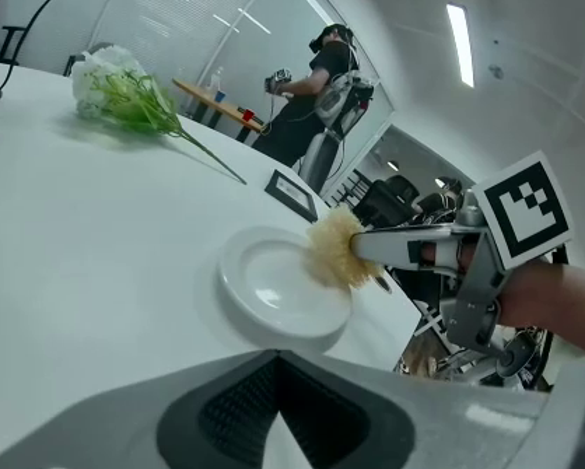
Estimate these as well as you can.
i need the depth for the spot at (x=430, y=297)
206 mm.
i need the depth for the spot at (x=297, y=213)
377 mm.
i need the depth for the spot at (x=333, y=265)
234 mm.
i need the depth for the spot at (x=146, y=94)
197 mm.
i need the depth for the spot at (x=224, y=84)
1838 mm.
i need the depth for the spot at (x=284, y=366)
90 mm.
